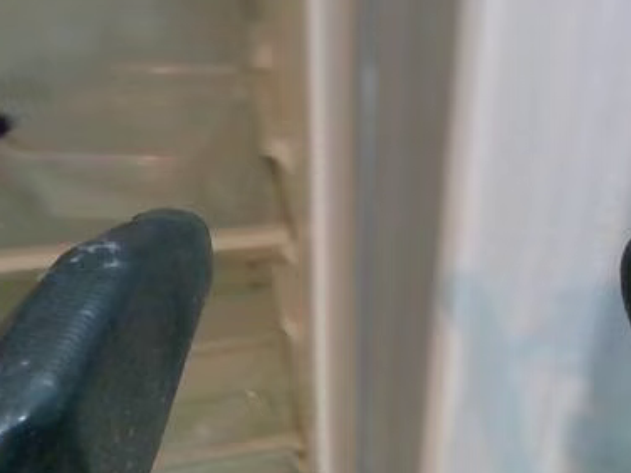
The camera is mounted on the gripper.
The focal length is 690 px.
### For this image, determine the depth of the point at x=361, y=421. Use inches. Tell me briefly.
The estimated depth of the point at x=361, y=421 from the camera is 13.7 in.

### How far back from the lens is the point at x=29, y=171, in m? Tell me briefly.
Relative to the camera, the point at x=29, y=171 sits at a depth of 0.414 m.

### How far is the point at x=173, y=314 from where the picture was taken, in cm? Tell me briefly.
Relative to the camera, the point at x=173, y=314 sits at a depth of 8.6 cm.

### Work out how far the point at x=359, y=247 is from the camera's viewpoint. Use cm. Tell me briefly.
The estimated depth of the point at x=359, y=247 from the camera is 29.1 cm.

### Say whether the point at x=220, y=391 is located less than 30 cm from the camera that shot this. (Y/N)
N

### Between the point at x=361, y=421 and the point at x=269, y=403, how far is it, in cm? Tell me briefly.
The point at x=269, y=403 and the point at x=361, y=421 sit about 21.6 cm from each other.

